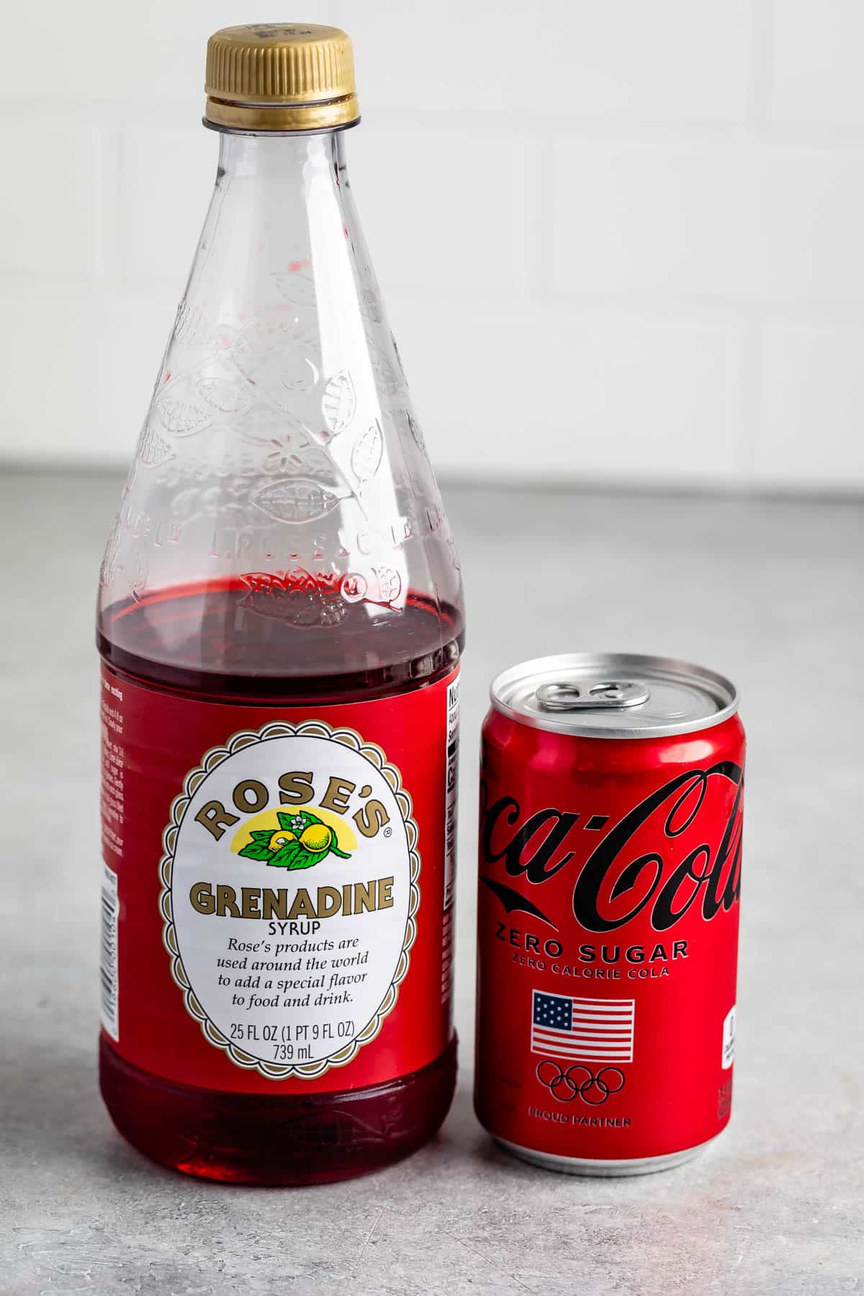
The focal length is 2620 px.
Say the depth of the silver can lid. Use a full sentence.

The picture puts the silver can lid at a depth of 58.4 cm.

Based on this photo, what's the distance between the mini soda can at (x=606, y=910) and the gold bottle cap at (x=280, y=78)? Use a full sentence.

The Euclidean distance from the mini soda can at (x=606, y=910) to the gold bottle cap at (x=280, y=78) measures 18.9 cm.

distance camera the gold bottle cap
Use a full sentence.

The camera sees the gold bottle cap at a depth of 53.0 cm.

What depth would a depth sensor at the camera report for the mini soda can at (x=606, y=910)? Use a full sentence.

The mini soda can at (x=606, y=910) appears at a camera distance of 56.8 cm.

Give me the range from the camera to the grenadine bottle at (x=276, y=680). Use a full sentence.

Relative to the camera, the grenadine bottle at (x=276, y=680) sits at a depth of 55.2 cm.

Distance from the grenadine bottle at (x=276, y=680) to the spot at (x=330, y=626)? Use a full sentence.

The distance of the spot at (x=330, y=626) from the grenadine bottle at (x=276, y=680) is about 2.3 cm.

